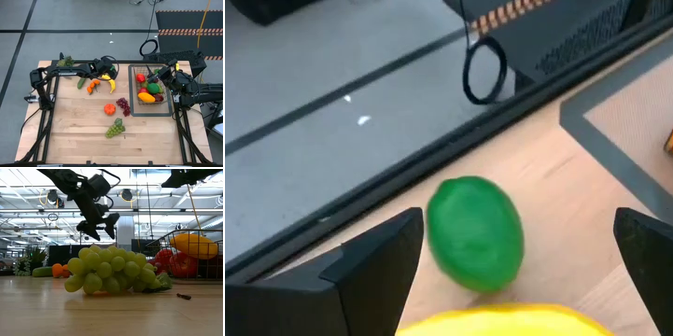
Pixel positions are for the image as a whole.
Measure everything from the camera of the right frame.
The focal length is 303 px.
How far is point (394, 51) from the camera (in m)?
1.620
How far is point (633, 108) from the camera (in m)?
0.311
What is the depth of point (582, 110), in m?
0.312
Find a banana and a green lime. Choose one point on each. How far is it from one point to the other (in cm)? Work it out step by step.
Banana: pixel (506, 322), depth ≈ 18.9 cm
Green lime: pixel (476, 233), depth ≈ 19.3 cm
Offset across the image ≈ 5.9 cm
Depth offset = 19.3 - 18.9 = 0.4 cm
Distance = sqrt(offset across the image^2 + depth offset^2) = sqrt(5.9^2 + 0.4^2) = 5.9 cm
